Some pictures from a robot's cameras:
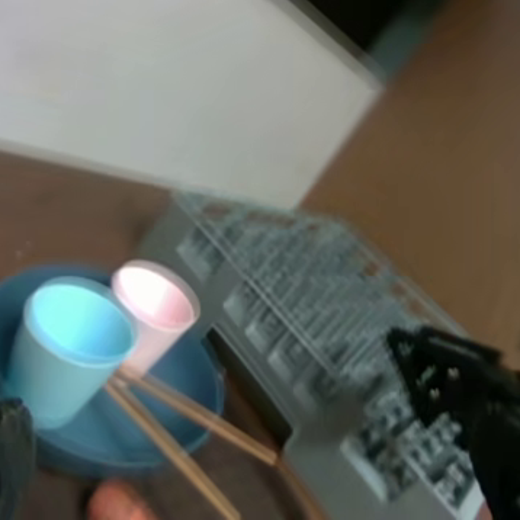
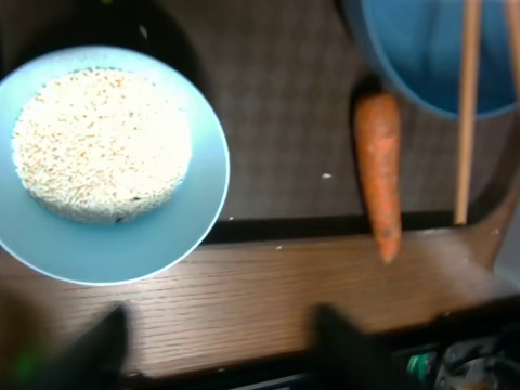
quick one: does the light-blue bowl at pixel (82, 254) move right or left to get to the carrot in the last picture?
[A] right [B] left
A
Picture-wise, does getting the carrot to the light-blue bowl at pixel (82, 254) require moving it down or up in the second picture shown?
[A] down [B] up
A
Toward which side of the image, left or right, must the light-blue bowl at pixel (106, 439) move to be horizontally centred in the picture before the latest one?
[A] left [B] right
B
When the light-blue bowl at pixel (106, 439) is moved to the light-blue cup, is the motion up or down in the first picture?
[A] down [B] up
B
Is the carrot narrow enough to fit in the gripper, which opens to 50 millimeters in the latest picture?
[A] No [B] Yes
B
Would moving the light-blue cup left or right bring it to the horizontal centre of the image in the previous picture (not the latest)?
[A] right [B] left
A
